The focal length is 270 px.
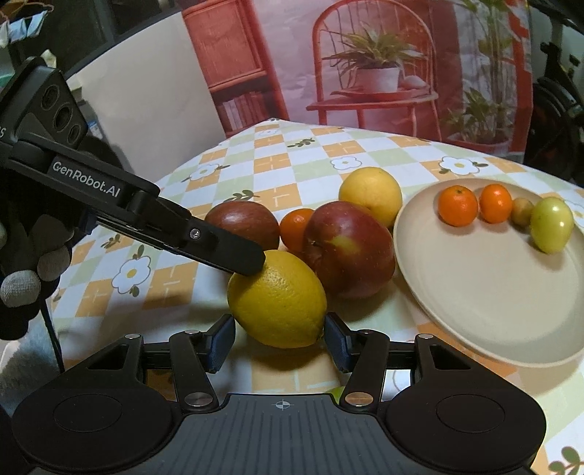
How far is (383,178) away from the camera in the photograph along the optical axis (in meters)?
0.20

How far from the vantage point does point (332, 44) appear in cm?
61.4

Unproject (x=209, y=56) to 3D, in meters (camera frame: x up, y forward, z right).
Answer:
(0.592, 0.633, -0.207)

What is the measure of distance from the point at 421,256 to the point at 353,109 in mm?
747

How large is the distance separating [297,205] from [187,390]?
251 mm

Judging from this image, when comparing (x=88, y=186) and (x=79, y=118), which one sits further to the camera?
(x=79, y=118)

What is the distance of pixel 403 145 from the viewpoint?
1.156 ft

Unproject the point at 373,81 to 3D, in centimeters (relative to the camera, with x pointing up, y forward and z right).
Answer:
(54.1, 68.8, 29.2)

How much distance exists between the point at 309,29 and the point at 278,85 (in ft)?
0.68

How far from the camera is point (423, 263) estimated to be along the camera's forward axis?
0.18 meters

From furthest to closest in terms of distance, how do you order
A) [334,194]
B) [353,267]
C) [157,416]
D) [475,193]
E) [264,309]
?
[334,194] > [475,193] > [353,267] > [264,309] > [157,416]

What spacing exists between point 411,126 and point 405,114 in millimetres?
48

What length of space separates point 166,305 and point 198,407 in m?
0.19

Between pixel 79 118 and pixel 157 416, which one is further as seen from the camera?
pixel 79 118

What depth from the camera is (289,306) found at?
0.13 m

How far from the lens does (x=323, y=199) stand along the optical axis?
0.29 meters

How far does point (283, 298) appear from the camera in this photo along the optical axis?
0.421ft

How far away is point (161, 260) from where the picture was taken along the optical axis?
28.1cm

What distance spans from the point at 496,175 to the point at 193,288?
1.234 feet

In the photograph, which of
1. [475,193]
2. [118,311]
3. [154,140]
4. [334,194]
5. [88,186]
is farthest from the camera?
[154,140]

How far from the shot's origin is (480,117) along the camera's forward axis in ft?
2.33

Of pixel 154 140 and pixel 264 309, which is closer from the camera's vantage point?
pixel 264 309

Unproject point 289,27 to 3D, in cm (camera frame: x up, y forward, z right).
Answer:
(65.4, 58.1, 3.0)
